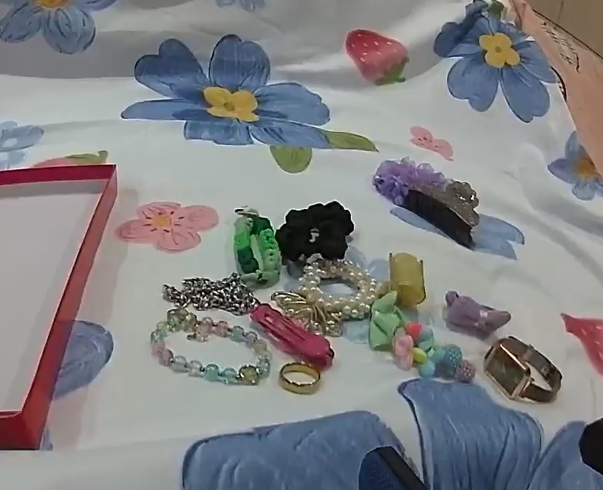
**Estimate depth: pixel (221, 70). Give it in metres.**
Approximately 0.621 m.

**Distance from camera to pixel (529, 312): does it exceed 0.5 m? Reply YES or NO.**
NO

**Give the range difference of pixel (421, 186) relative to pixel (16, 356). Give it in metres.**
About 0.260 m.

**Tell me: pixel (502, 117) or pixel (419, 232), which is nearer the camera?**
Pixel (419, 232) is closest.

**What depth would a depth sensor at the camera report for pixel (509, 478)? Give it in metres.**
The camera is 0.189 m from pixel (509, 478).

